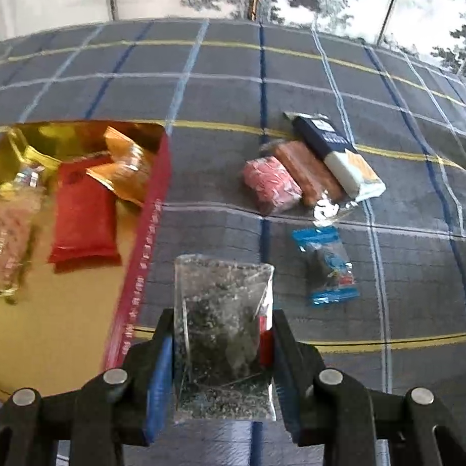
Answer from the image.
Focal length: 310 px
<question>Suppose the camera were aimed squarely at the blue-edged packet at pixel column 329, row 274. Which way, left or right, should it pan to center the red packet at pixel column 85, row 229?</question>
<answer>left</answer>
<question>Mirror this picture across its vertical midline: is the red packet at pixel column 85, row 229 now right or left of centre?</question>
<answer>right</answer>
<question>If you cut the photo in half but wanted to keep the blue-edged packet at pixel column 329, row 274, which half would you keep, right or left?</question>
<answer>right</answer>
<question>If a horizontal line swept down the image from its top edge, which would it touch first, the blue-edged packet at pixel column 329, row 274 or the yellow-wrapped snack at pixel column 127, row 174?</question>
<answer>the yellow-wrapped snack</answer>
